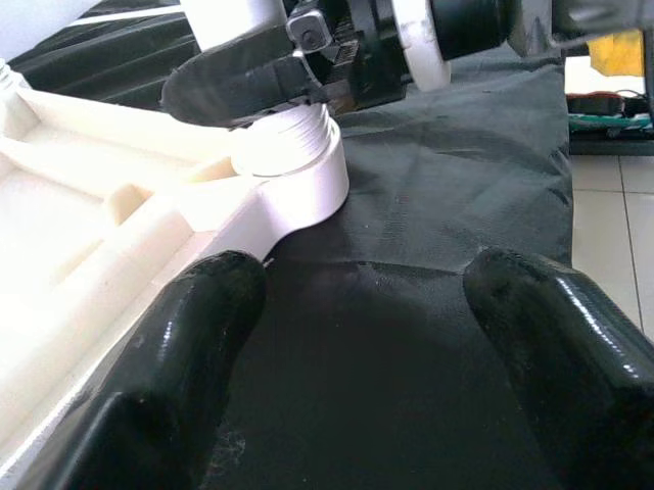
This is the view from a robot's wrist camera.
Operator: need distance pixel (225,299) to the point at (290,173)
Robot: That's roughly 3.2 inches.
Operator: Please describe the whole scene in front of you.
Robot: Two glossy black gripper fingers reach in from the bottom over a surface covered in black material. On the left is a white frame-like structure with a round, ridged end, and another dark gripper or arm reaches across the top. Pale floor tiles and some blurry coloured items are visible on the right.
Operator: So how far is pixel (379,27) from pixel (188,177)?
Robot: Just about 3.7 inches.
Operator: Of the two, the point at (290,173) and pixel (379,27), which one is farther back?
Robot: The point at (290,173), it's more distant.
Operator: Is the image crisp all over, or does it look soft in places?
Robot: Soft and a bit blurry in places.
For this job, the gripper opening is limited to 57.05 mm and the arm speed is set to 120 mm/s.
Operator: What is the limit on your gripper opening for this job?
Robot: The gripper opening is limited to 57.05 mm.
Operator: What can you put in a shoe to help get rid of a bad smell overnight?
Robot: Baking soda.
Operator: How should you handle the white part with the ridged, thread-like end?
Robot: Grip it gently, keeping it upright.
